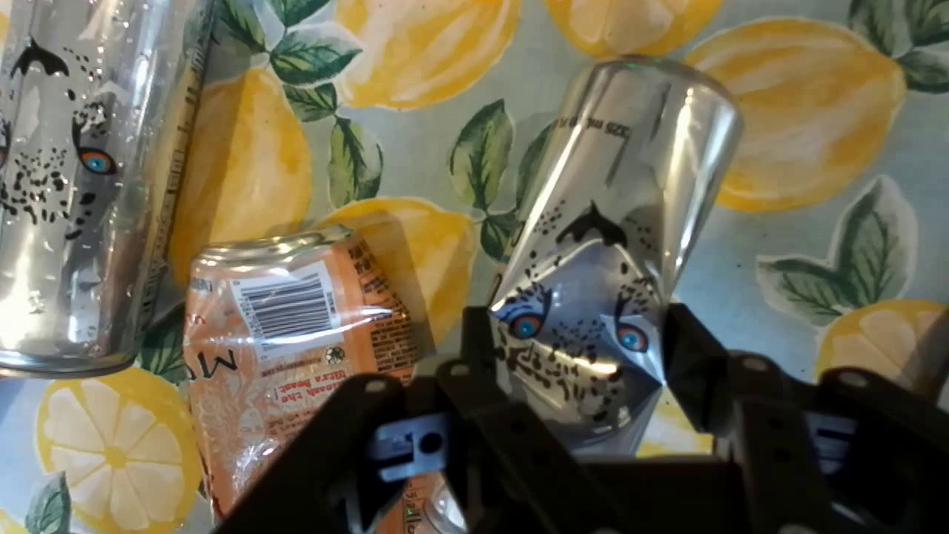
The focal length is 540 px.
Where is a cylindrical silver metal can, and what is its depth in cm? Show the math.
Position in the image: (647, 124)
Opposite edges: (517, 224), (679, 273)
Apparent size = √((679 − 517)² + (273 − 224)²) = 169 px
True size ≈ 4.8 cm
Depth = focal length × true size / apparent size = 540 × 4.8 / 169 = 15.3 cm
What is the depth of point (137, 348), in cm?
21.1
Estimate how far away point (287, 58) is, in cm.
22.2
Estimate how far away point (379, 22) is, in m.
0.22
